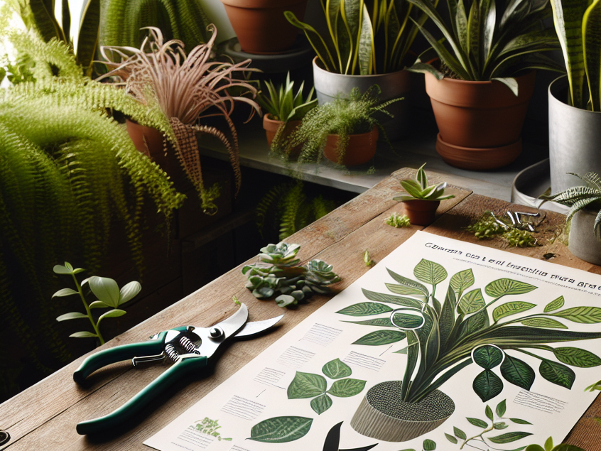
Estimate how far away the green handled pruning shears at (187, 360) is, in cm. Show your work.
Opposite edges: (76, 425), (248, 315)
Actual size across the line of sight ≈ 26.6 cm
Size in the image = sqrt((248 - 76)^2 + (425 - 315)^2) = 204 px
Focal length ≈ 830 px
Depth = focal length * actual size / size in the image = 830 * 26.6 / 204 = 108.2 cm
